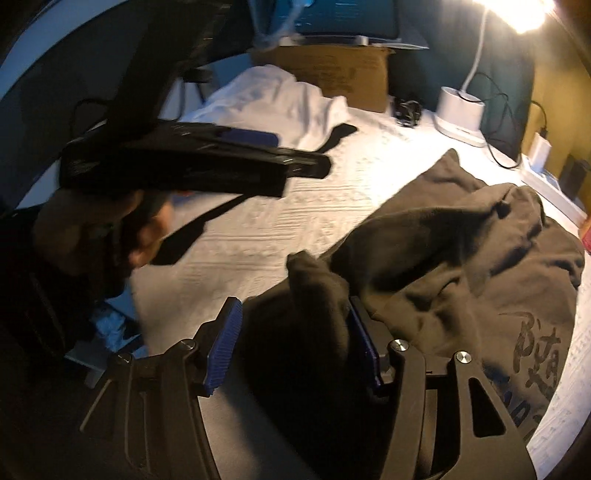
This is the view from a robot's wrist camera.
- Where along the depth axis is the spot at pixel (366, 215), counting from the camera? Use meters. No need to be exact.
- I'd estimate 0.21 m.
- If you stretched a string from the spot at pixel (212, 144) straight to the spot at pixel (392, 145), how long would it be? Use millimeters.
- They're about 271 mm apart.
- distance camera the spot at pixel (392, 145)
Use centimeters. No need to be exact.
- Roughly 28 cm from the viewpoint.
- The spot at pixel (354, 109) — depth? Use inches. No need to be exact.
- It's about 14 in away.
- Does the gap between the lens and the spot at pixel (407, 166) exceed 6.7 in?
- Yes.
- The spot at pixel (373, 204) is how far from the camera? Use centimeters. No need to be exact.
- About 22 cm.
